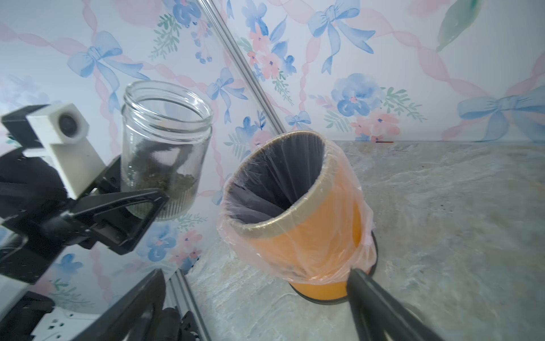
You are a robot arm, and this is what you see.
[request] The bin at x=309, y=245: nearer than 21 inches to the end effector's fingertips? Answer yes or no.
[reply] Yes
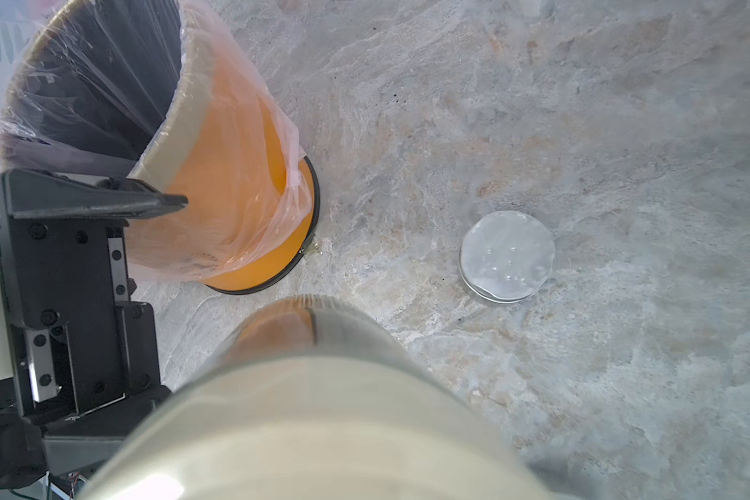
[request] The round silver lid at x=507, y=255: nearer than 20 inches to the end effector's fingertips? Answer yes or no.
[reply] Yes
